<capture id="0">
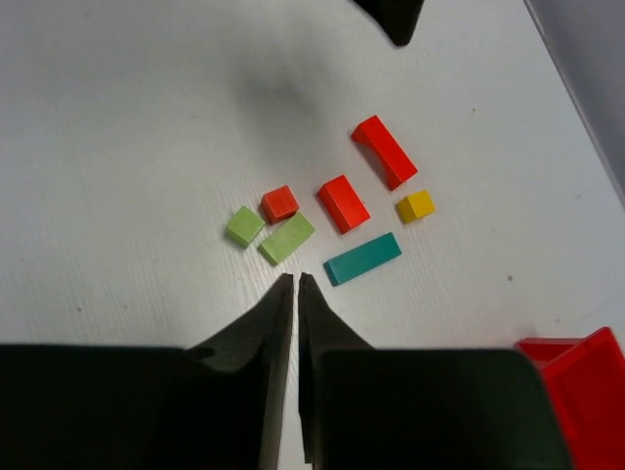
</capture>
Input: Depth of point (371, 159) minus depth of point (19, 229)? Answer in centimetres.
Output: 10.3
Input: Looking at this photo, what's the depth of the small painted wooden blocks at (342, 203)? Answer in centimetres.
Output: 36.4
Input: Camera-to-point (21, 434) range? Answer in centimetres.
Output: 3.0
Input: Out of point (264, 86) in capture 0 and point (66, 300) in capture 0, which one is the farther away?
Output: point (264, 86) in capture 0
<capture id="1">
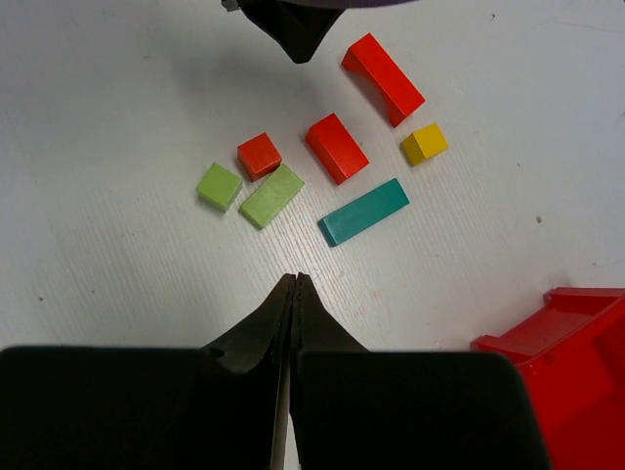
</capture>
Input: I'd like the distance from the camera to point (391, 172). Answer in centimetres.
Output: 33.6
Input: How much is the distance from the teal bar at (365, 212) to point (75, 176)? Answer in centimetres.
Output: 22.4
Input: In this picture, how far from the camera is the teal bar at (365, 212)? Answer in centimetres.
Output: 31.5
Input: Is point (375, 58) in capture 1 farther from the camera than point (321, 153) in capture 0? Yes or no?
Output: No
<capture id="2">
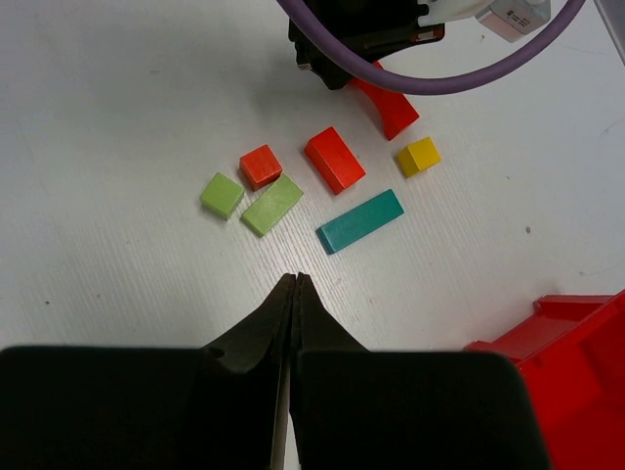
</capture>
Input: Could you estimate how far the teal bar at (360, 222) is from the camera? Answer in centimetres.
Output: 32.8
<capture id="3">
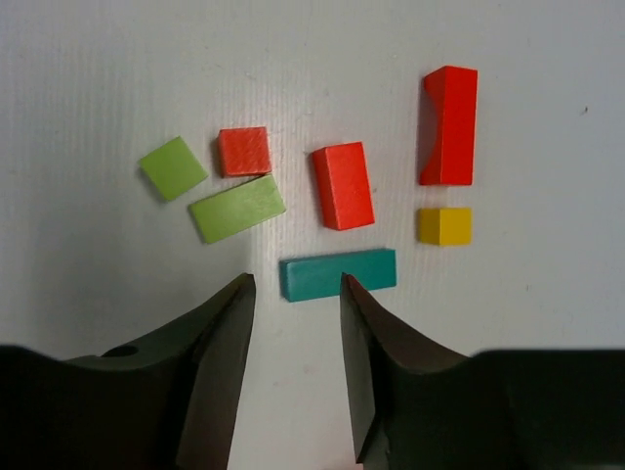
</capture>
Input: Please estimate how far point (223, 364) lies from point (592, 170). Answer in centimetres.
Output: 34.8
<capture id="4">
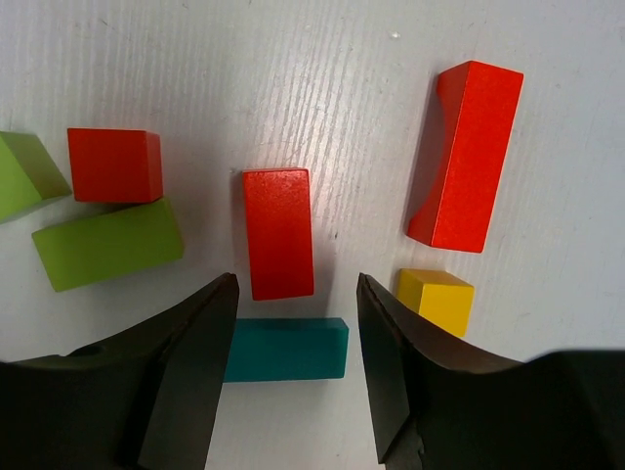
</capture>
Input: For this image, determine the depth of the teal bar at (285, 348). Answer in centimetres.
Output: 17.1
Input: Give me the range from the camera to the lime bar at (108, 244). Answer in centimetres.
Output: 14.6
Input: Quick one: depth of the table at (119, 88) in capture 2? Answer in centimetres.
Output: 31.0
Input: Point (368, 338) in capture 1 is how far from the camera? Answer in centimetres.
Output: 31.6
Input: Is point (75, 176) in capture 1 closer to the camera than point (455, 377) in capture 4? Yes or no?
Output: No
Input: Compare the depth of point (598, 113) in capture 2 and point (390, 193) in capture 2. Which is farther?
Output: point (598, 113) in capture 2
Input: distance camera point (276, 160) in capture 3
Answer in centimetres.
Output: 23.6
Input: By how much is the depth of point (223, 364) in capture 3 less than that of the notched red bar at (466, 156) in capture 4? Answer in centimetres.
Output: 5.1
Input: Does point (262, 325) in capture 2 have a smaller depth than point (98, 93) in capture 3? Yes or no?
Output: Yes
